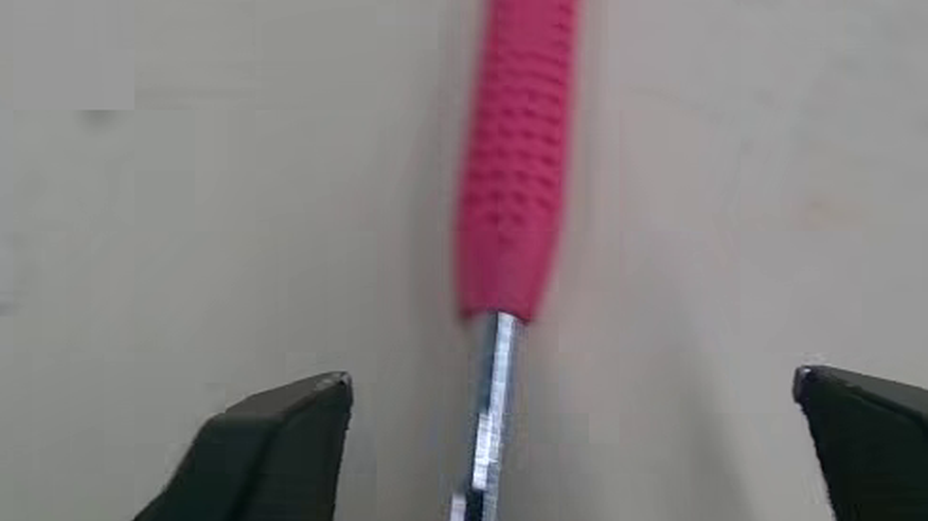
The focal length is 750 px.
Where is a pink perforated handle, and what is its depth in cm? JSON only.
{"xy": [508, 218], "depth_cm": 14.2}
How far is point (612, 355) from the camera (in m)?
0.142
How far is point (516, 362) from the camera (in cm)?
14.1
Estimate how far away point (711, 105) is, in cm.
16.0
